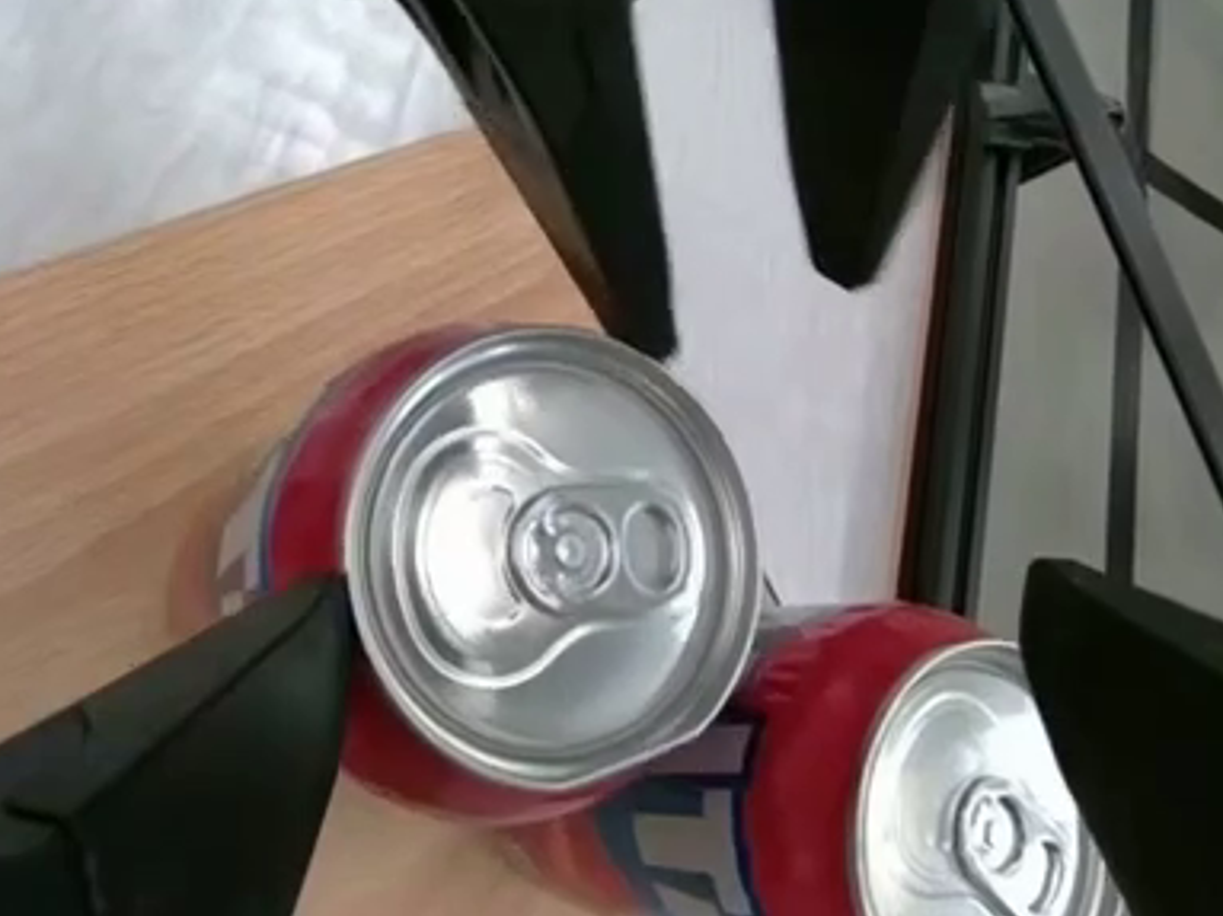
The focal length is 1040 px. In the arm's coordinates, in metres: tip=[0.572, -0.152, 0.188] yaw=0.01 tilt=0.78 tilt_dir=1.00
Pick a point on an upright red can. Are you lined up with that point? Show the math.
Upright red can: at (544, 566)
Where the gripper would land if it went straight down: (594, 639)
Gap right in the picture: about -0.007 m
Gap up in the picture: about 0.008 m
Picture right, in the arm's axes = (cos(yaw), sin(yaw)) = (cos(0.01), sin(0.01)) = (1.000, 0.010)
Picture up, in the arm's axes = (-sin(yaw), cos(yaw)) = (-0.010, 1.000)
Move = gap right * picture right + gap up * picture up = -0.007 * (1.000, 0.010) + 0.008 * (-0.010, 1.000) = (-0.007, 0.008) m
Target = tip + move = (0.572, -0.152) + (-0.007, 0.008) = (0.565, -0.144) m
Length of the move = sqrt((-0.007)^2 + 0.008^2) = 0.011 m
Lined up (within 0.02 m)? 0.011 < 0.02, so yes
